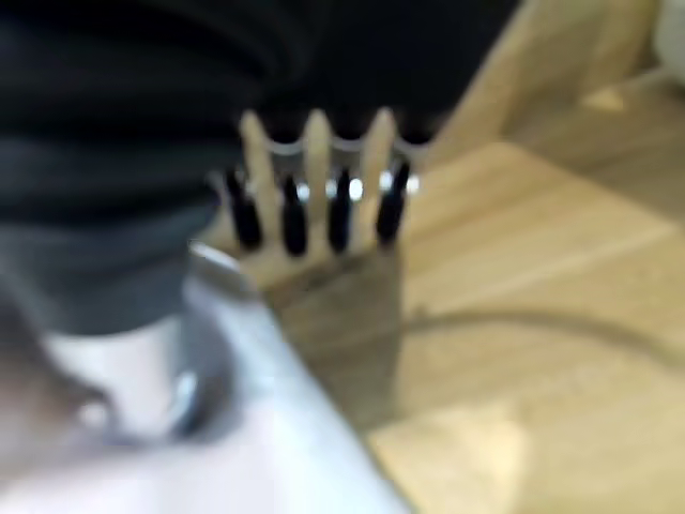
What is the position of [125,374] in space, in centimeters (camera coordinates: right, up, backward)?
(-6.2, -3.1, -10.4)

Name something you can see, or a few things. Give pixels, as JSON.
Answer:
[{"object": "grey slipper", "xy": [278, 449]}]

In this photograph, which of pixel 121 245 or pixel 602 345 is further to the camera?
pixel 602 345

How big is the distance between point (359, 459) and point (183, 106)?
113 millimetres

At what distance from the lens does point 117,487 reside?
100 mm

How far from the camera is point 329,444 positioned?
0.11 meters

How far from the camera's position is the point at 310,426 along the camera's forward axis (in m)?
0.12

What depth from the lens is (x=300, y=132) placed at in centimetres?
9.6

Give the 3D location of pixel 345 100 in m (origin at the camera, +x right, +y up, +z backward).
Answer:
(0.004, 0.041, -0.080)

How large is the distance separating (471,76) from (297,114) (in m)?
0.04

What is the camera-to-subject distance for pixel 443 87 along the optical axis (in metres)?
0.08

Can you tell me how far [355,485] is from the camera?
105mm

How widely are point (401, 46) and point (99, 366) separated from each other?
116mm

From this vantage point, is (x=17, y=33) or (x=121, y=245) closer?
(x=17, y=33)

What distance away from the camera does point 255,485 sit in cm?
10.1

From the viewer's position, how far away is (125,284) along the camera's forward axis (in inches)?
3.12

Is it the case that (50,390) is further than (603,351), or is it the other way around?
(603,351)
